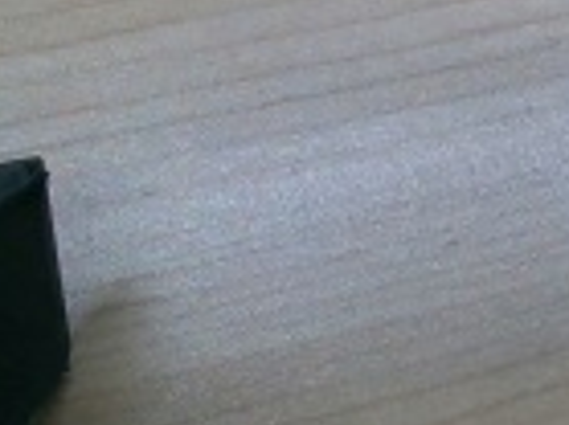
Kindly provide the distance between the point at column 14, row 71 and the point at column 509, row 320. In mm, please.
69 millimeters.
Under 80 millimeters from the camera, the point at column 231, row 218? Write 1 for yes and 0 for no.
0
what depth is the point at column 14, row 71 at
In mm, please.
117 millimeters.
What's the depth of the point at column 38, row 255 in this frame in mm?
84 millimeters.
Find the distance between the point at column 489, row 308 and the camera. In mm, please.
98 millimeters.
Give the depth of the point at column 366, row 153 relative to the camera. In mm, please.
107 millimeters.
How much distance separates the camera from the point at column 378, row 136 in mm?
107 millimeters.
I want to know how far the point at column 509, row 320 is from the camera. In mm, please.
97 millimeters.
